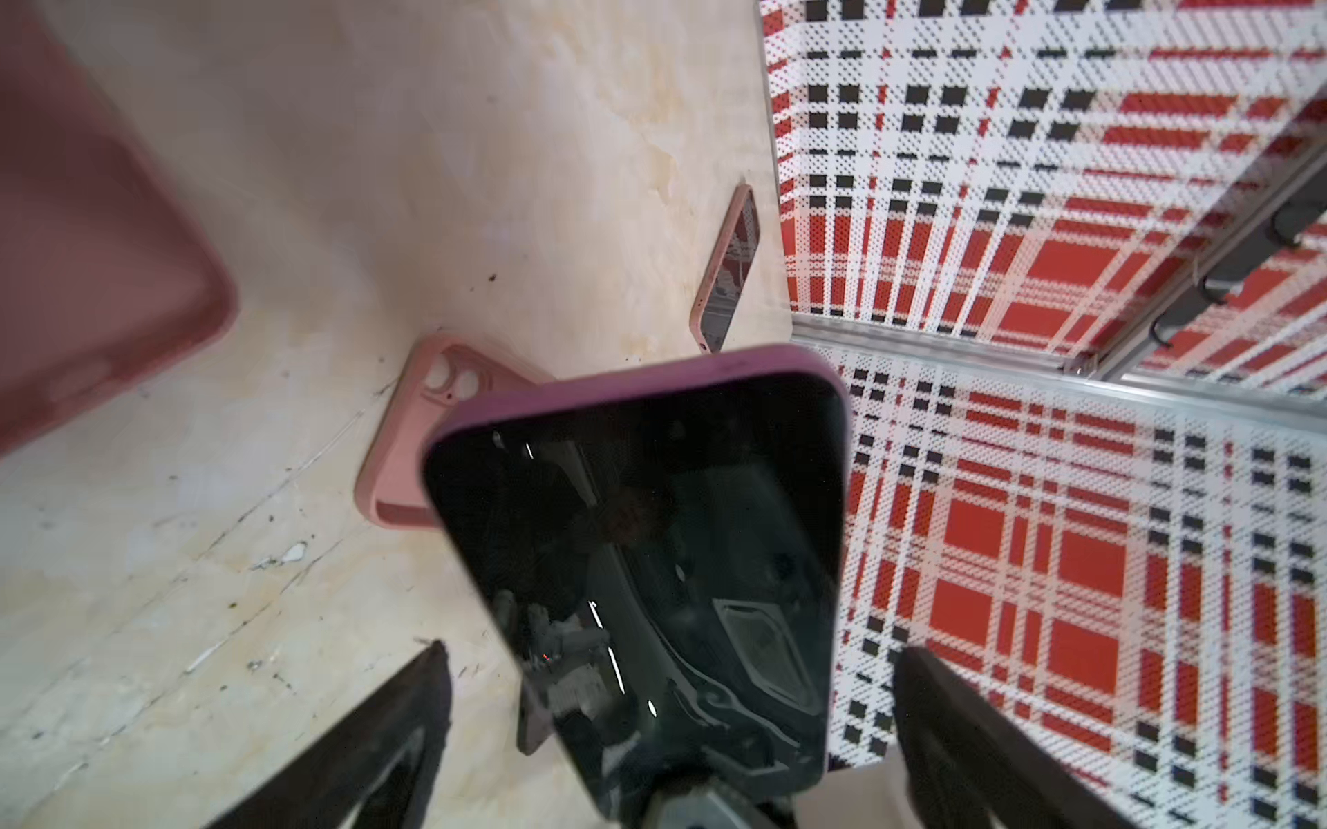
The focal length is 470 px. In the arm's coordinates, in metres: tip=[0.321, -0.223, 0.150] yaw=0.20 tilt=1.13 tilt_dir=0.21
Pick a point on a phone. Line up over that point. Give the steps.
Phone: at (638, 499)
Spot straight below the gripper: (617, 655)
Gap right in the picture ≈ -0.001 m
Gap up in the picture ≈ 0.040 m
Picture right, in the arm's axes = (cos(yaw), sin(yaw)) = (cos(0.20), sin(0.20)) = (0.980, 0.199)
Picture up, in the arm's axes = (-sin(yaw), cos(yaw)) = (-0.199, 0.980)
Move = gap right * picture right + gap up * picture up = -0.001 * (0.980, 0.199) + 0.040 * (-0.199, 0.980) = (-0.009, 0.039) m
Target = tip + move = (0.321, -0.223) + (-0.009, 0.039) = (0.312, -0.184) m
Length of the move = sqrt((-0.009)^2 + 0.039^2) = 0.040 m
Lined up to begin with (within 0.02 m)? 0.040 >= 0.02, so no
